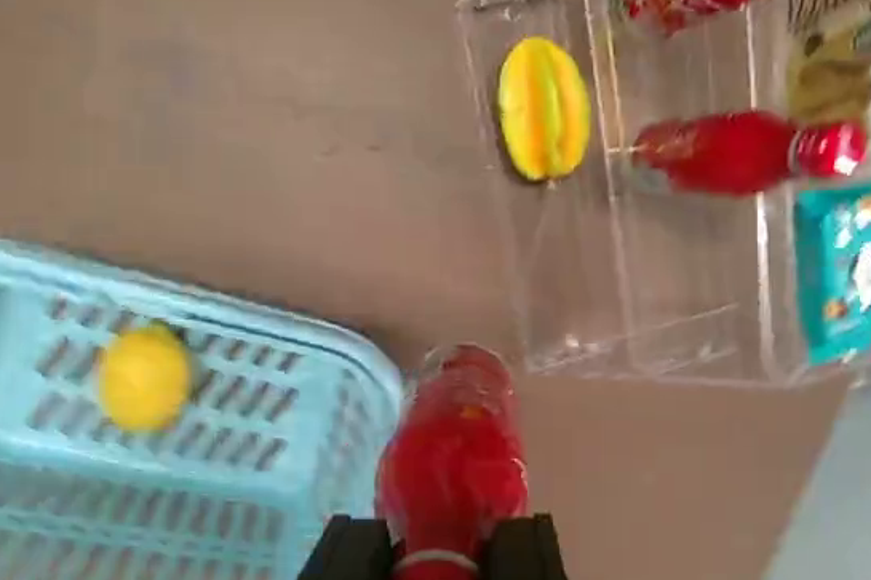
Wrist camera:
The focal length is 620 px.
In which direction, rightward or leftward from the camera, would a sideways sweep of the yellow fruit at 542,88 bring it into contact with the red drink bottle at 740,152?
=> Rightward
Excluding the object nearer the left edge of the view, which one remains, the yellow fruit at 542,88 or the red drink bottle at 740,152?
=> The red drink bottle
